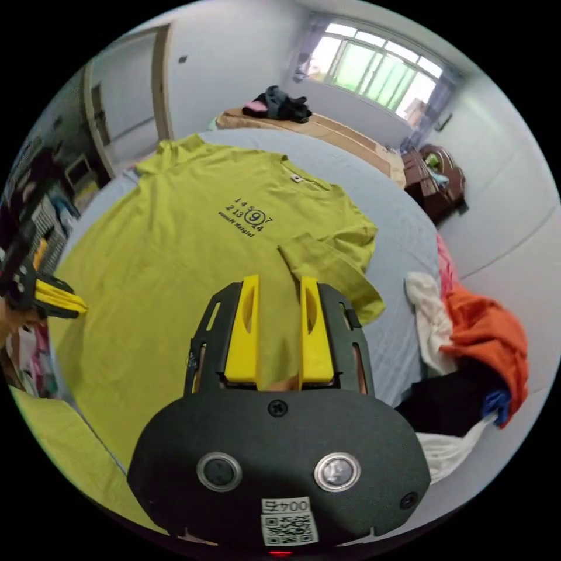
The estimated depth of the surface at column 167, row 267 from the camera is 229 mm.
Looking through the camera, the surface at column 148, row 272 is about 219 mm away.
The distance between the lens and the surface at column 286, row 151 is 435 mm.
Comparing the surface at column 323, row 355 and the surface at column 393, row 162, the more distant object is the surface at column 393, row 162.
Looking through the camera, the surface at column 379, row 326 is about 266 mm away.
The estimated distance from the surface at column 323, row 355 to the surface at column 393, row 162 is 2278 mm.
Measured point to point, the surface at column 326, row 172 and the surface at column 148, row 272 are 524 mm apart.
